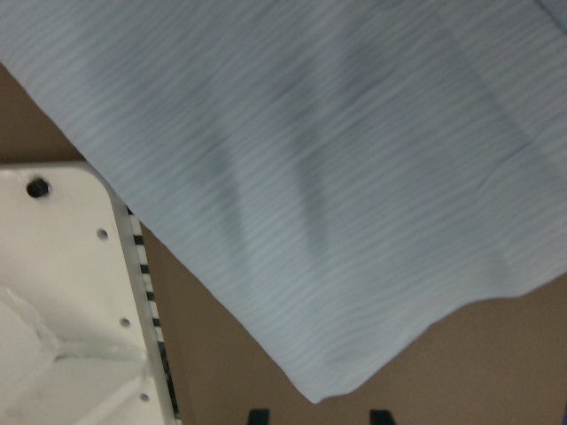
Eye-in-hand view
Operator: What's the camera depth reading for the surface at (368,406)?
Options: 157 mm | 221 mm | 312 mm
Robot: 312 mm
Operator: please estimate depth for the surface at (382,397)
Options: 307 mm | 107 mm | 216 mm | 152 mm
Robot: 307 mm
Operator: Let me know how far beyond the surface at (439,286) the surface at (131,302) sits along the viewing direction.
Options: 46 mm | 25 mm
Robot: 46 mm
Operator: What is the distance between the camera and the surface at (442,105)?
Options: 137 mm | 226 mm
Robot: 226 mm
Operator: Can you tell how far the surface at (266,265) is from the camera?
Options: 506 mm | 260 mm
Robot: 260 mm
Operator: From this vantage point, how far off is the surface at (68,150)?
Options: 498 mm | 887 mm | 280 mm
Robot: 280 mm
